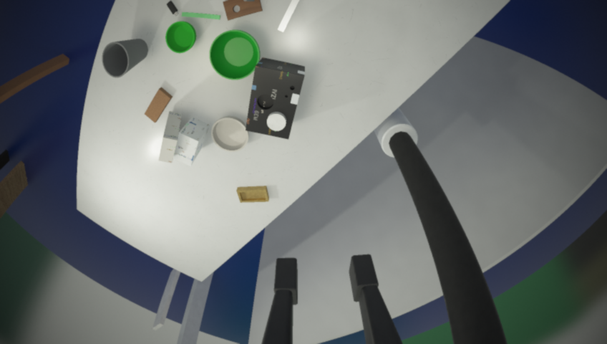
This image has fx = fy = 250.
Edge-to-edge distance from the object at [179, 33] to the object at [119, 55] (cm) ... 6
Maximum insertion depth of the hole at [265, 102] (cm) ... 1
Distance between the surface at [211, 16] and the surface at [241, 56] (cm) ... 10
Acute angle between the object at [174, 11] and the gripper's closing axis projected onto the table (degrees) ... 63
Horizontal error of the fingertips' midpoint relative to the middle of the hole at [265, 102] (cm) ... 10
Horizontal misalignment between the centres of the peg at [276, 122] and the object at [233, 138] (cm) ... 13
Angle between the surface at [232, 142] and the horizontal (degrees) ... 3
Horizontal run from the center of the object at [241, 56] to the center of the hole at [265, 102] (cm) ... 10
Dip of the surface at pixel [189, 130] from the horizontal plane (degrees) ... 90
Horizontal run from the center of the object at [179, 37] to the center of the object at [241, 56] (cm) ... 12
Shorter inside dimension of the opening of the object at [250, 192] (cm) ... 3
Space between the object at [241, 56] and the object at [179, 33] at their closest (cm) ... 4
